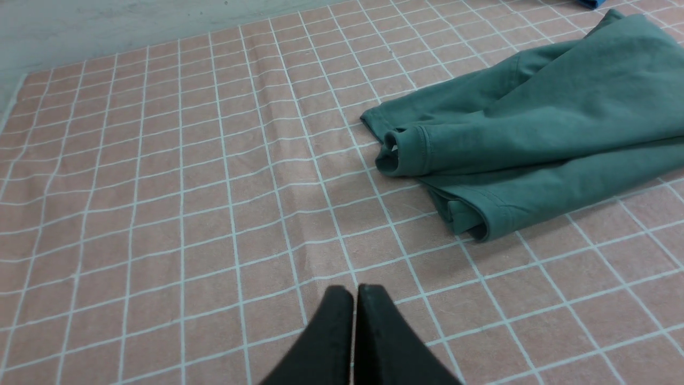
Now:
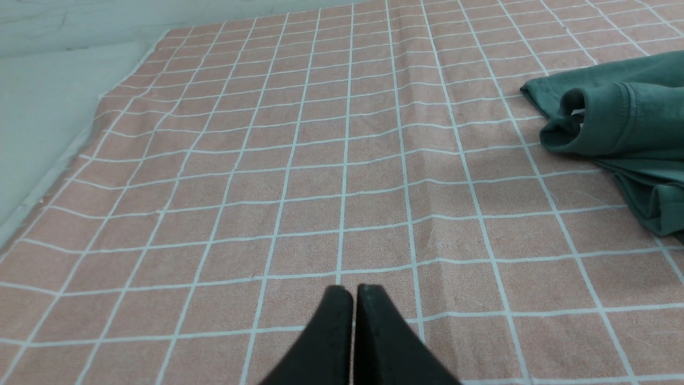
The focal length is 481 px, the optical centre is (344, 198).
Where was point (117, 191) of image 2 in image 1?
[25, 262]
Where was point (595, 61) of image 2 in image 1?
[414, 84]
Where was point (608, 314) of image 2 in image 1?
[428, 297]
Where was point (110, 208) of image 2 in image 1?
[23, 280]
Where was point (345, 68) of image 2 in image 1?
[214, 106]
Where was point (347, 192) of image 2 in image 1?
[236, 231]
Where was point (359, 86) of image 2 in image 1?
[229, 125]
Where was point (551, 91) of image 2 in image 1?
[382, 119]
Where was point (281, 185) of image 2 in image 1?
[178, 233]
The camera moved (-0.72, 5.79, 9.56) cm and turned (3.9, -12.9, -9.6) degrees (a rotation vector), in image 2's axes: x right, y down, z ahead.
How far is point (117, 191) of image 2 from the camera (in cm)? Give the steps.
Same point in image 1: (25, 262)
Lens distortion: small
Corrected for the turn = (25, 262) rotated by (-3.9, 12.9, 9.6) degrees = (153, 246)
Shift in y = 246 - 191 = 55 px
Pixels from centre = 246 - 198 = 48 px
Depth = (focal length × move down - pixels from centre × move ahead) / shift = (481 × 5.79 - 48 × 9.56) / 55 = (2784.99 - 458.88) / 55 = 2326.11 / 55 = 42.3 cm
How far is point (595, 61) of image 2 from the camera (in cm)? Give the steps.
Same point in image 1: (414, 84)
Lens distortion: small
Corrected for the turn = (414, 84) rotated by (-3.9, 12.9, 9.6) degrees = (545, 135)
Shift in y = 135 - 61 = 74 px
Pixels from centre = 135 - 198 = -63 px
Depth = (focal length × move down - pixels from centre × move ahead) / shift = (481 × 5.79 - (-63) × 9.56) / 74 = (2784.99 - (-602.28)) / 74 = 3387.27 / 74 = 45.8 cm
